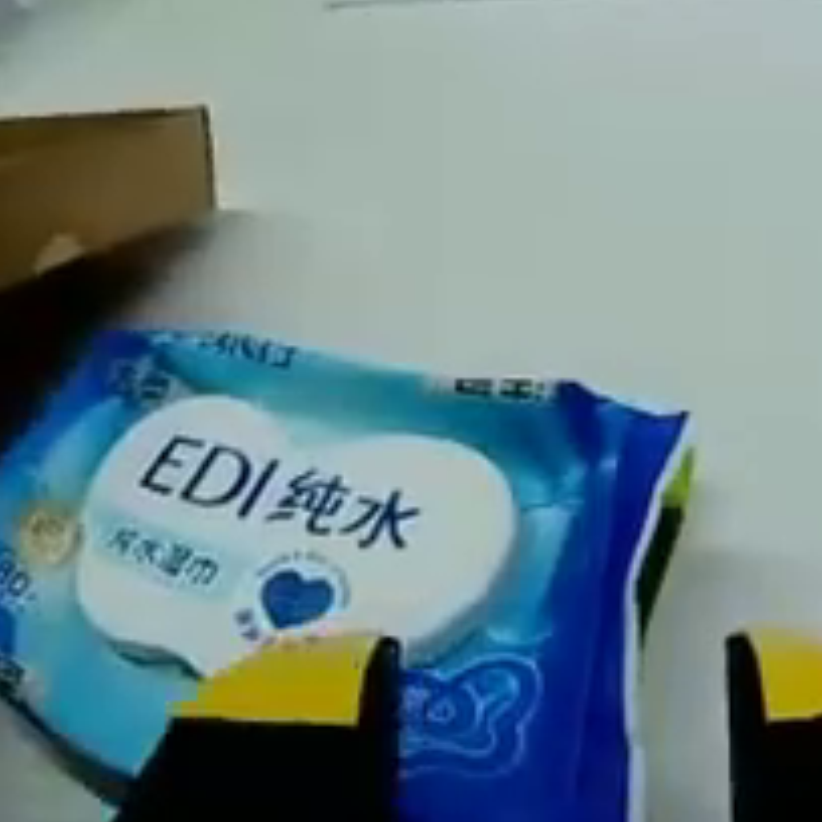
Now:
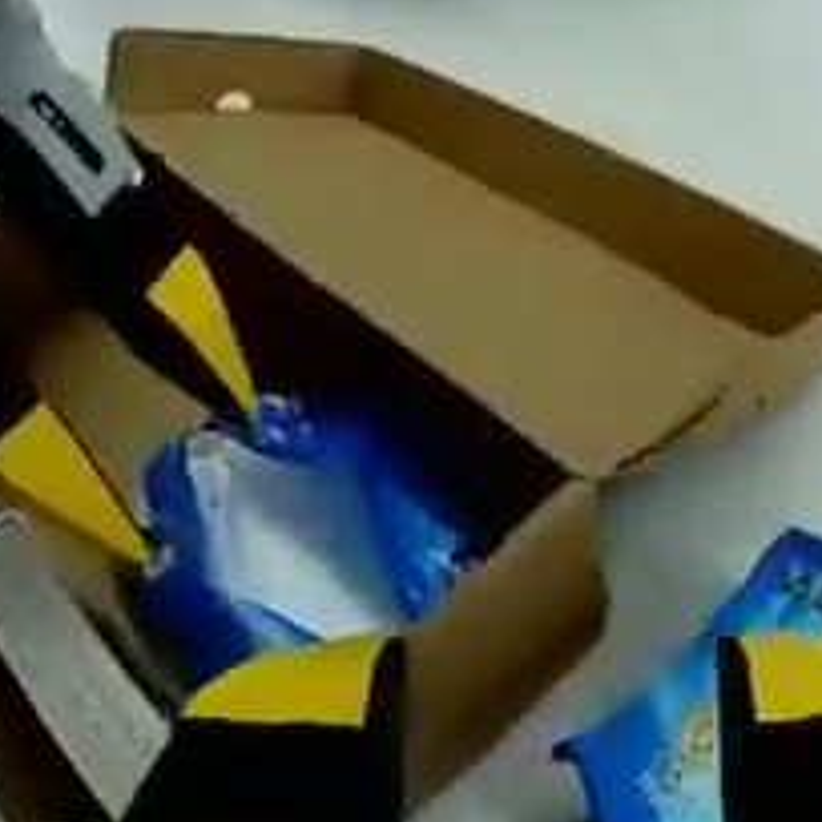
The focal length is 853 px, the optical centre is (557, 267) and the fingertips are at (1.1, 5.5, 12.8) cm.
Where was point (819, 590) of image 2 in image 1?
[142, 380]
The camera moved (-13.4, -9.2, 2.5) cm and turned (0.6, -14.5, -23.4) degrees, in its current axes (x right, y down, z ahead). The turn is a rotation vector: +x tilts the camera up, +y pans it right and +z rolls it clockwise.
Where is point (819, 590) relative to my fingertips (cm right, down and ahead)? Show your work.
In image 1: (142, 380)
Lens distortion: too large to triangulate
Depth by eye ≈ 21.3 cm
Right of the camera ≈ 7.2 cm
Down from the camera ≈ 8.8 cm
From the fingertips = (right, down, depth) − fingertips = (7.2, 8.8, 21.3) − (1.1, 5.5, 12.8) = (6.1, 3.3, 8.5) cm
Is that point where the fingertips would close? no
